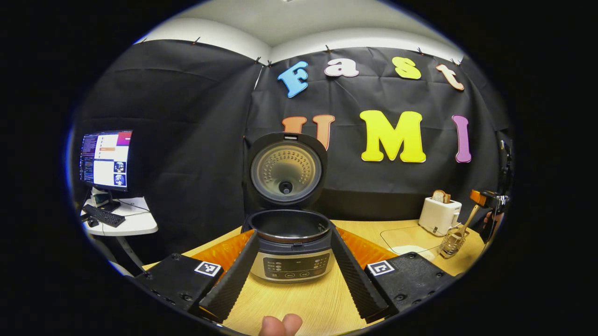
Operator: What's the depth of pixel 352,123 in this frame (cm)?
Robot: ~68.6 centimeters
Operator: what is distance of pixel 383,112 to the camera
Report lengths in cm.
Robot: ~59.0 centimeters
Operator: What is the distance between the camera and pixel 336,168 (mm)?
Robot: ~718 millimeters
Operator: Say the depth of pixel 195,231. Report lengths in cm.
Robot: ~68.8 centimeters
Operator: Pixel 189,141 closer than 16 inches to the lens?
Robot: no
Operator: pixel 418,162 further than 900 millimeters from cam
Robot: no
